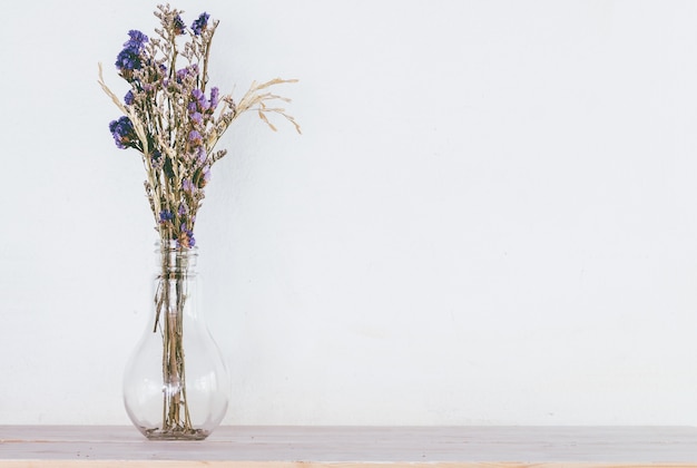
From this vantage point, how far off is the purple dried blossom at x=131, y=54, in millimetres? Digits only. 1064
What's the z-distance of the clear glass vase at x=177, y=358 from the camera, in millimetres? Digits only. 1062
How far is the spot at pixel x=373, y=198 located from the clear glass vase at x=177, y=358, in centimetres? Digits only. 24.4
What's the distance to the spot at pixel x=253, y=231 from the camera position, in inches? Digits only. 46.6
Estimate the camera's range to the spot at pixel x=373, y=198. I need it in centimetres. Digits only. 118.3
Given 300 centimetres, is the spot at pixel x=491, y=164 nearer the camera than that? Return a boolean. true
